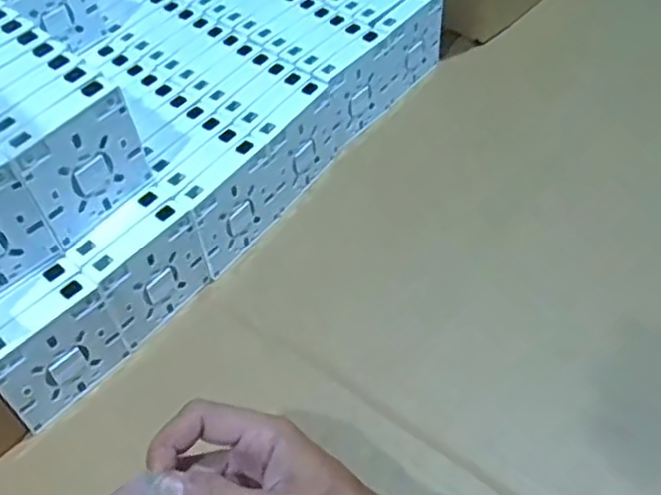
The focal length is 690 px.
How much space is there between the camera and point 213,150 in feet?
1.800

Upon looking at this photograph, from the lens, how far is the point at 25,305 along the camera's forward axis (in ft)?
1.488

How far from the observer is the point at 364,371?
0.512m

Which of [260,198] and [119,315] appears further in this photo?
[260,198]

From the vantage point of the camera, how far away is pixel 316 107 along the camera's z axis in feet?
1.944

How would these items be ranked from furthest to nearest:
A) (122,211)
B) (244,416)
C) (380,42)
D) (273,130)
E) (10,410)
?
(380,42) → (273,130) → (122,211) → (10,410) → (244,416)

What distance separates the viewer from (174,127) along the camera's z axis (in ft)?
1.858

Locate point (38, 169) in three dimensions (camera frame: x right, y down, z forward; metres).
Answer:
(-0.184, -0.049, 0.437)

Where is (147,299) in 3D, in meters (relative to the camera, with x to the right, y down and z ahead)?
(-0.138, 0.039, 0.519)

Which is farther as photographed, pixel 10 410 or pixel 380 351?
pixel 380 351

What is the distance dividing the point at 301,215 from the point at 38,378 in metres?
0.258

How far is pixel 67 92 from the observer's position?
455mm

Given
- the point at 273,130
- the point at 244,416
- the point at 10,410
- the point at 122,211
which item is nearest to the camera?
the point at 244,416

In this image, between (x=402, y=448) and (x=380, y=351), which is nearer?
(x=402, y=448)

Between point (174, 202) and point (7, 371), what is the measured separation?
0.529 feet

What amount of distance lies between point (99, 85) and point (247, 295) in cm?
19.9

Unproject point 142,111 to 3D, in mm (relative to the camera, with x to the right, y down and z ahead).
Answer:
(-157, -114, 579)

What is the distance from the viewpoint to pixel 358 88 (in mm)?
638

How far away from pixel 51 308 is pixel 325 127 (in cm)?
28.7

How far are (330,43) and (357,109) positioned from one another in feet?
0.218

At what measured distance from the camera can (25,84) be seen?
46.4 centimetres

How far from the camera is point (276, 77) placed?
0.604 metres

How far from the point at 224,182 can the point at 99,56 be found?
20.6 cm
